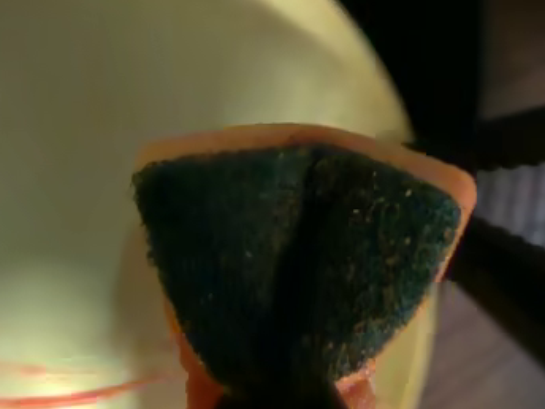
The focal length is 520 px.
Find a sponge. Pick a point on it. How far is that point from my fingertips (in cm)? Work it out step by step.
Where the fingertips would meet: at (275, 395), depth ≈ 9.5 cm
Sponge: at (300, 233), depth ≈ 7.4 cm
Forward = object depth − fingertip depth = 7.4 − 9.5 = -2.1 cm
Right of the fingertips ≈ 0.4 cm
Down from the fingertips ≈ -3.1 cm
Straight-line distance = √(forward² + right² + down²) = √((-2.1)² + 0.4² + (-3.1)²) = 3.8 cm
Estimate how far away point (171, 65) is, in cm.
12.9
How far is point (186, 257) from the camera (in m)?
0.074
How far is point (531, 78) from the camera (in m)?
0.206
